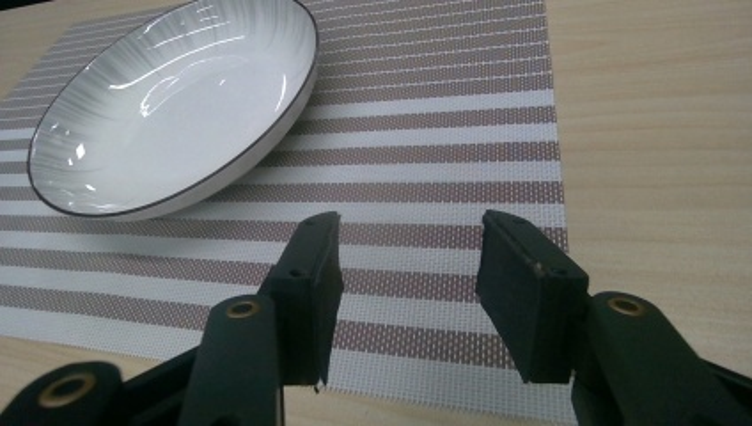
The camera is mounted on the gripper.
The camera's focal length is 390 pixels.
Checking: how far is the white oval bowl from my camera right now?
around 10.4 inches
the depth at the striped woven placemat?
around 8.1 inches
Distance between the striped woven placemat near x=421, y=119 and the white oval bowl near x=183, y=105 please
around 6.6 inches
